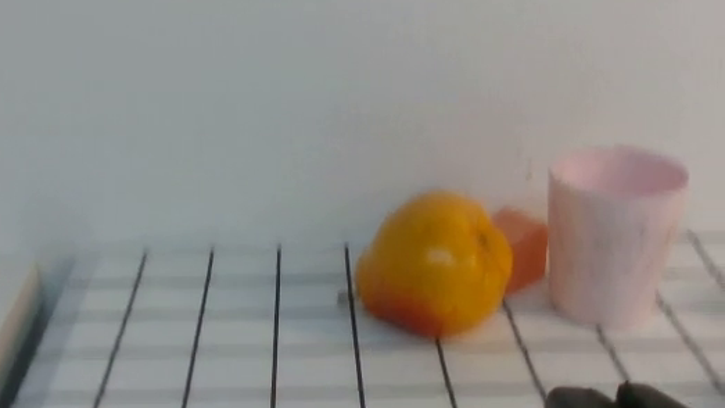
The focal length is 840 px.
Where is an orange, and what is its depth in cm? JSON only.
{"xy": [433, 262], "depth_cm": 47.5}
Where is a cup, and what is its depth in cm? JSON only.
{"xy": [614, 233], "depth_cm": 48.2}
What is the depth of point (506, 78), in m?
0.56
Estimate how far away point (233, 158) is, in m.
0.59
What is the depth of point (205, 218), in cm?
61.2
